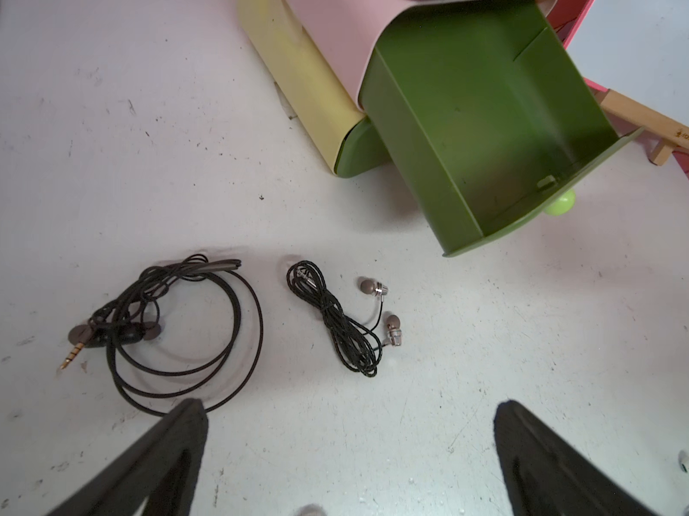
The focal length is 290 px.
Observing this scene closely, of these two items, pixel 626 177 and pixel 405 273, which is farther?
pixel 626 177

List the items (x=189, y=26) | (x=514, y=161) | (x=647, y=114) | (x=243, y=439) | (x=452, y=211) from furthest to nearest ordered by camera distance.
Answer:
(x=647, y=114)
(x=189, y=26)
(x=514, y=161)
(x=243, y=439)
(x=452, y=211)

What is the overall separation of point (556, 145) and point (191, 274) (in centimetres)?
33.5

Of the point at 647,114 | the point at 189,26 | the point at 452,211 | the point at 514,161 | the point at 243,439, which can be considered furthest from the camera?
the point at 647,114

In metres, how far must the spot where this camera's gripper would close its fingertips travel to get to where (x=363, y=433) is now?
0.132

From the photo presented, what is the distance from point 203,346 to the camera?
20.5cm

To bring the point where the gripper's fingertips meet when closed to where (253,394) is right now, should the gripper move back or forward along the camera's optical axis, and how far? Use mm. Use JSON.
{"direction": "forward", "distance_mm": 105}

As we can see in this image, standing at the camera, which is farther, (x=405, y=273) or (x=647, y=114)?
(x=647, y=114)

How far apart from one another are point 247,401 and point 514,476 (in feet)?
0.544

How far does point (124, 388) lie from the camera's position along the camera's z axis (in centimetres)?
17.6

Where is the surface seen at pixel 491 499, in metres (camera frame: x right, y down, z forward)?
(0.110, 0.169, 0.213)

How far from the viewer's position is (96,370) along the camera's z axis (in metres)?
0.187

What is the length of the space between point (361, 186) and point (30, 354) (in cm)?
25.9

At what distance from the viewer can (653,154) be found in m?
0.450

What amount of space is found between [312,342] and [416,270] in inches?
4.47

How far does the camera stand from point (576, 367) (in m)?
0.272

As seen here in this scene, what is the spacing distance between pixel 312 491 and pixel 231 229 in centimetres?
18.4

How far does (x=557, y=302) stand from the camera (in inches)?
11.63

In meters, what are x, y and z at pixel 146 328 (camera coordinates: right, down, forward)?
(-0.126, 0.042, 0.191)

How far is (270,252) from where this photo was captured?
0.788ft

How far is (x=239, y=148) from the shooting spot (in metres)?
0.268

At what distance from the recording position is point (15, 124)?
0.747ft

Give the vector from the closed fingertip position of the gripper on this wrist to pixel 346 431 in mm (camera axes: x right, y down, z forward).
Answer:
(-2, 66, 111)

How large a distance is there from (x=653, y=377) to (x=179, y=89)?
548 millimetres

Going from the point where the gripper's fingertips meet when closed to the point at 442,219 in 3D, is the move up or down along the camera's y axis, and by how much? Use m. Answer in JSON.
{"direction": "up", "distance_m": 0.072}

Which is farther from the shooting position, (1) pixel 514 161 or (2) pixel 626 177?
(2) pixel 626 177

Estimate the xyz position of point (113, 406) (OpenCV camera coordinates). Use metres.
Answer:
(-0.139, 0.084, 0.183)
